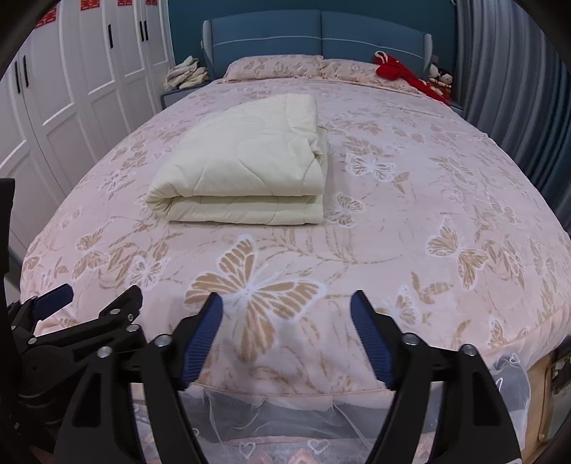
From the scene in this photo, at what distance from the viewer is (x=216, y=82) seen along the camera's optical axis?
3.998 feet

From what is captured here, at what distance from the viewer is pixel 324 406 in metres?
0.167

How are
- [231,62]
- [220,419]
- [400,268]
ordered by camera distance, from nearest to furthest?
[220,419] < [400,268] < [231,62]

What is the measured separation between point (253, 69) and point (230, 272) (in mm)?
1467

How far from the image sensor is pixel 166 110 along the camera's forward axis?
84.0cm

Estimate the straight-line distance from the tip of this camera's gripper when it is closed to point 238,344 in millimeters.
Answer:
113

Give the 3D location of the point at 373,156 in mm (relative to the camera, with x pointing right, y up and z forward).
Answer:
(190, 184, 437)

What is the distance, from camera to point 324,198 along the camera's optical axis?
343 millimetres

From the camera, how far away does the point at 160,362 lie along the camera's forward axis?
6.2cm

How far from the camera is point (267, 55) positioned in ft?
4.135

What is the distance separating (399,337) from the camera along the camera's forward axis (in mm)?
76

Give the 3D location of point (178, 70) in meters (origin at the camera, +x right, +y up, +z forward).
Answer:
(-0.934, 1.462, 1.319)

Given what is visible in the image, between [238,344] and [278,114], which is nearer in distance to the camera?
[238,344]

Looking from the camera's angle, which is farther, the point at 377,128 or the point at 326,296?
the point at 377,128

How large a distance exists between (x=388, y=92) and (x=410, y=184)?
3.640 ft

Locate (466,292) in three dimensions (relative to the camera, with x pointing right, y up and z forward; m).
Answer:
(0.240, -0.069, 0.217)

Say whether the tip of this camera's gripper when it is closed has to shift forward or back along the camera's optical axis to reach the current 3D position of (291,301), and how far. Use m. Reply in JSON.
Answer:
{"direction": "forward", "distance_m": 0.102}

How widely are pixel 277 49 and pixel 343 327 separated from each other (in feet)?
6.104

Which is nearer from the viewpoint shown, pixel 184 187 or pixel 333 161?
pixel 184 187

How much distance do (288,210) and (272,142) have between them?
0.296 feet

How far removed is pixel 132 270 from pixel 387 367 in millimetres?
318

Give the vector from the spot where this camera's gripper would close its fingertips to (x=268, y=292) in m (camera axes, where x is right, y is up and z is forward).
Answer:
(-0.021, -0.020, 0.109)

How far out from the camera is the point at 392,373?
0.061m

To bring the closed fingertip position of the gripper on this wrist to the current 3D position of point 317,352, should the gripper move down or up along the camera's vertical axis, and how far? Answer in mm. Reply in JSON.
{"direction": "down", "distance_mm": 74}

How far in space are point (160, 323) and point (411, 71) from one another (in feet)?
6.461

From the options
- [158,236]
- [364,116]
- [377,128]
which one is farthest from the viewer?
[364,116]

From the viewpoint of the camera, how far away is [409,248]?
272 millimetres
